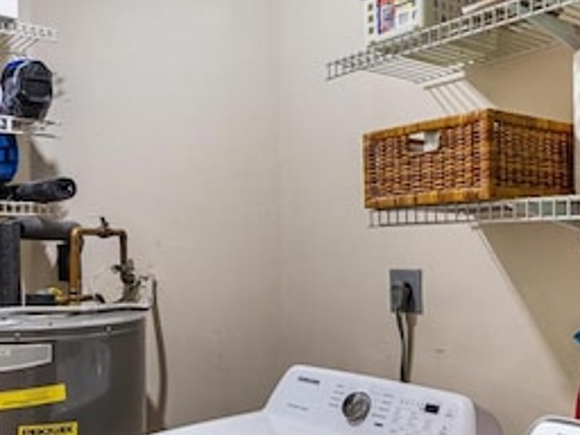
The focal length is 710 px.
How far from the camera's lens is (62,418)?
68.6 inches

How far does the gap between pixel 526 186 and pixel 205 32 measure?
1.51 meters

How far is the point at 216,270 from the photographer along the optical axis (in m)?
2.44

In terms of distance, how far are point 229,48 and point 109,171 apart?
0.59 m

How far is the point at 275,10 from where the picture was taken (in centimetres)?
252

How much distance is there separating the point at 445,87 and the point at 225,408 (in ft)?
4.21

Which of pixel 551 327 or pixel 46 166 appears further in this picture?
pixel 46 166

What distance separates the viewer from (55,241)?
87.3 inches

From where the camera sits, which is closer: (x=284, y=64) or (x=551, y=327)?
(x=551, y=327)

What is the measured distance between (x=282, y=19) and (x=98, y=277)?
1081 millimetres

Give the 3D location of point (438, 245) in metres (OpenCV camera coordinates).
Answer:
(0.40, 0.08, 1.87)

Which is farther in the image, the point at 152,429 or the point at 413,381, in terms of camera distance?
the point at 152,429

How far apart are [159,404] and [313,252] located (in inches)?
29.0

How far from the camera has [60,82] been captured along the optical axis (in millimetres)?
2424

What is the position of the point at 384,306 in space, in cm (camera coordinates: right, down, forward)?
(28, 26, 204)

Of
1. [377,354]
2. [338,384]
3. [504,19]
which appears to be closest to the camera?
[504,19]

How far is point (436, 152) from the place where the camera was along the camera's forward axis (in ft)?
4.58

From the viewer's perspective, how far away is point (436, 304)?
73.7 inches

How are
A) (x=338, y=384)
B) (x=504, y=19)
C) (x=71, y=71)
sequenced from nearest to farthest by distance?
(x=504, y=19) < (x=338, y=384) < (x=71, y=71)

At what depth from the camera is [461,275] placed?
1.81 metres

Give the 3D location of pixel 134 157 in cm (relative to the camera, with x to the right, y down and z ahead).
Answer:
(-52, -20, 245)

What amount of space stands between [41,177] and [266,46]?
34.6 inches

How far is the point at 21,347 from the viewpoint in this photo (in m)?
1.72
